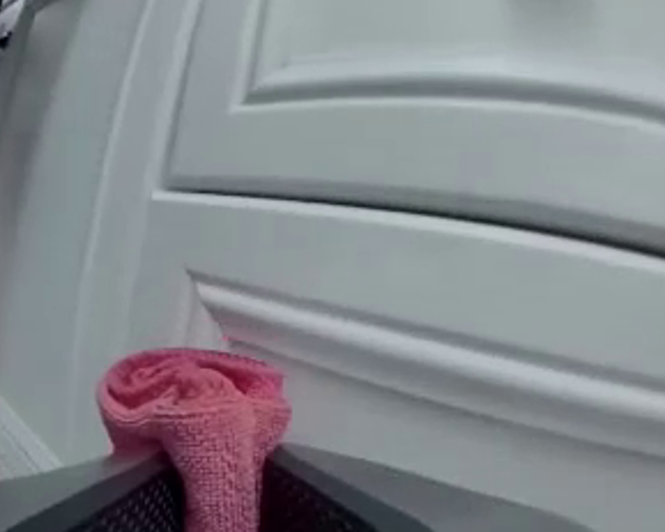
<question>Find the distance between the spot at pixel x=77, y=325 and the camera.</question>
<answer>Approximately 14.4 cm</answer>
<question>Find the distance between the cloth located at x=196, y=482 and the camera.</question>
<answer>Approximately 7.9 cm</answer>
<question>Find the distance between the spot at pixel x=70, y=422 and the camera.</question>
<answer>Approximately 14.2 cm</answer>
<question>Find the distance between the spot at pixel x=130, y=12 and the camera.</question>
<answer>Approximately 14.9 cm</answer>
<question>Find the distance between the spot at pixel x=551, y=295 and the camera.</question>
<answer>Approximately 8.8 cm</answer>
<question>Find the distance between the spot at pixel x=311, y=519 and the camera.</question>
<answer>Approximately 7.5 cm</answer>
